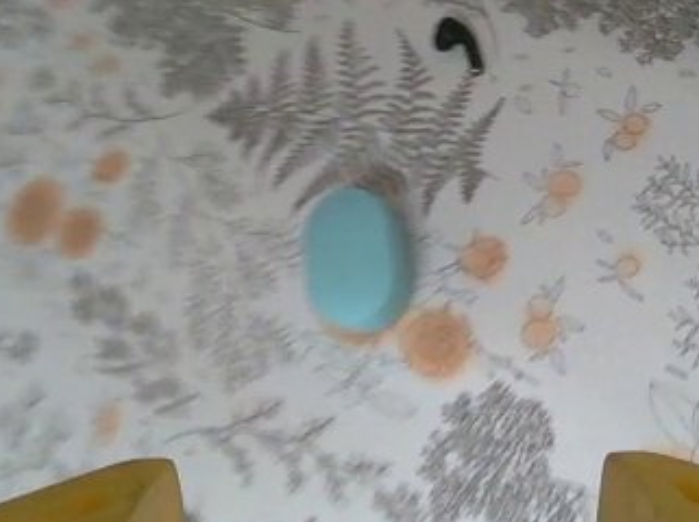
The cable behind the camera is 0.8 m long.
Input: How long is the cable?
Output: 0.8 m
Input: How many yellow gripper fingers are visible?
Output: Two yellow gripper fingers are visible.
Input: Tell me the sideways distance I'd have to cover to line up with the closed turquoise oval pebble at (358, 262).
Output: Left 9 mm
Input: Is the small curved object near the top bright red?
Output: No, the small curved object near the top is black.
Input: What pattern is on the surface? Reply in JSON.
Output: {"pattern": "grey plants and orange round shapes on white"}
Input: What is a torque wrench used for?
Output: It is used to tighten bolts or nuts to a set torque.
